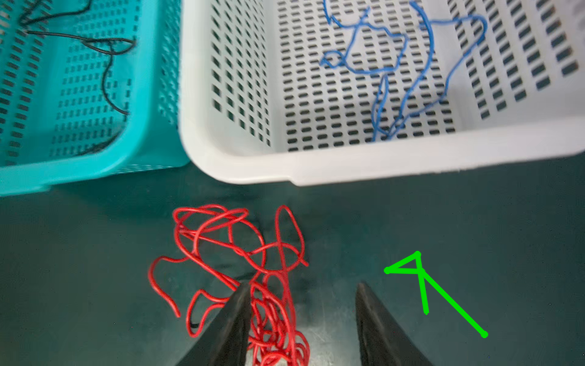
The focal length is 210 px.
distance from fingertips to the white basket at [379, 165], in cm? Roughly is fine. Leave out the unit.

7

